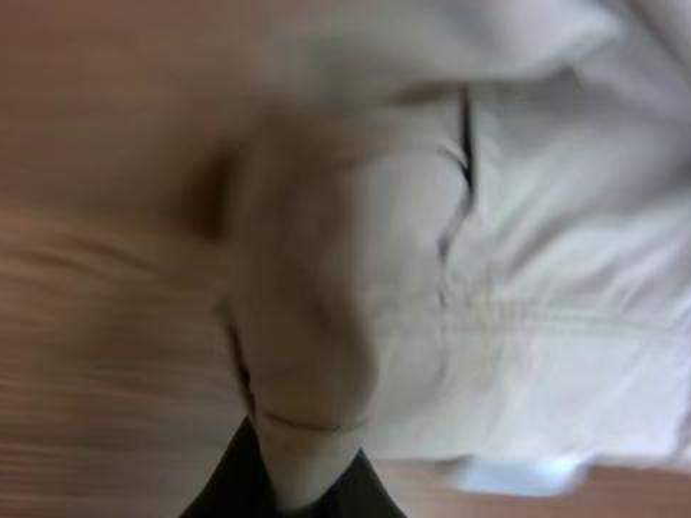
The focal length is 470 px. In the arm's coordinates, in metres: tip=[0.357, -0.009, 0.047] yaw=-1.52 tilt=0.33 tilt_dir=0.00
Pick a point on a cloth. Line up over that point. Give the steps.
Cloth: at (326, 288)
Where the gripper would land: (292, 340)
Offset right in the image: about 0.011 m
Offset up in the image: about 0.018 m
Image right, in the arm's axes = (cos(yaw), sin(yaw)) = (cos(-1.52), sin(-1.52)) = (0.051, -0.999)
Image up, in the arm's axes = (-sin(yaw), cos(yaw)) = (0.999, 0.051)
Move = offset right * image right + offset up * image up = 0.011 * (0.051, -0.999) + 0.018 * (0.999, 0.051) = (0.019, -0.010) m
Goal = tip + move = (0.357, -0.009) + (0.019, -0.010) = (0.376, -0.019) m
Length of the move = sqrt(0.019^2 + (-0.010)^2) = 0.021 m
Lined up to begin with (within 0.02 m)? 0.021 >= 0.02, so no
